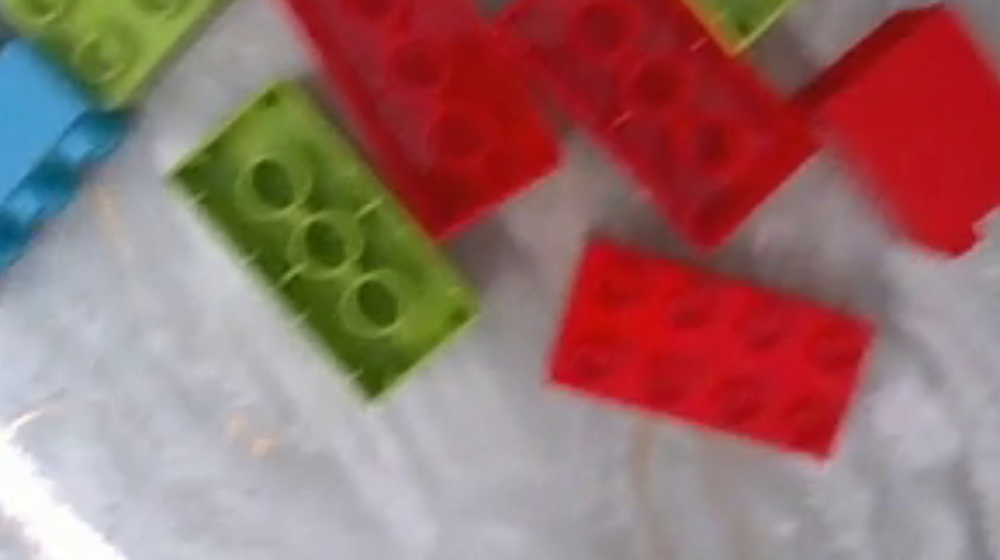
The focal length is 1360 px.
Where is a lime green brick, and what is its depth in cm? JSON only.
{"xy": [278, 181], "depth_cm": 27.9}
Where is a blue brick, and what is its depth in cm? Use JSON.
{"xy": [1, 164], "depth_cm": 26.4}
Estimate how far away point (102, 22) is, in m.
0.270
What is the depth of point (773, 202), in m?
0.296
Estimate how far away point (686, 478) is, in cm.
30.9
